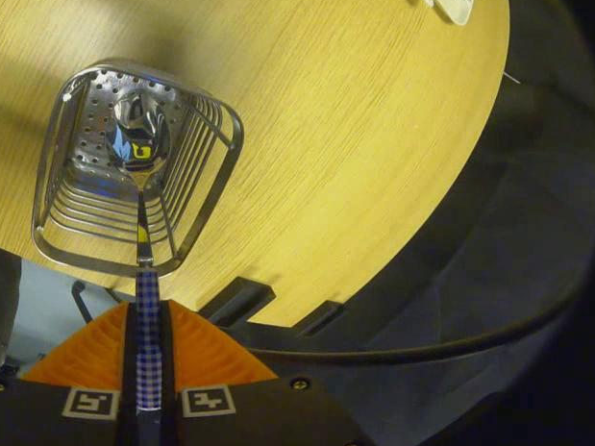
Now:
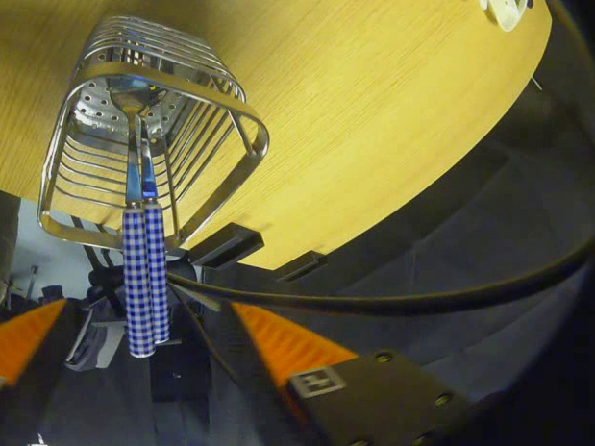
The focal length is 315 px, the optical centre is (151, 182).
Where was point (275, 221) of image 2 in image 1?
[284, 271]
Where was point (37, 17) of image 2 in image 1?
[37, 69]
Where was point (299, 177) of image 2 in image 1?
[299, 216]
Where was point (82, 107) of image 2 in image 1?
[78, 153]
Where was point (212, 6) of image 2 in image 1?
[188, 51]
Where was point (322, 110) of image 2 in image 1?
[307, 141]
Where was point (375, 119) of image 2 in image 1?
[361, 145]
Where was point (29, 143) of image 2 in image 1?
[28, 195]
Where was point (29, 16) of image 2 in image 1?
[30, 68]
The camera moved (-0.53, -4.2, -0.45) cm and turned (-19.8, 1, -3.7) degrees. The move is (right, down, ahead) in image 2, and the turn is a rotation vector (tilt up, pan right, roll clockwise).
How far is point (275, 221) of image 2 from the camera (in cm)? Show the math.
In image 1: (284, 271)
Lens distortion: too large to triangulate
Depth by eye ≈ 32.0 cm
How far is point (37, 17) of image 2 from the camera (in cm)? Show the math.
In image 1: (37, 69)
Lens distortion: too large to triangulate
Depth by eye ≈ 15.6 cm
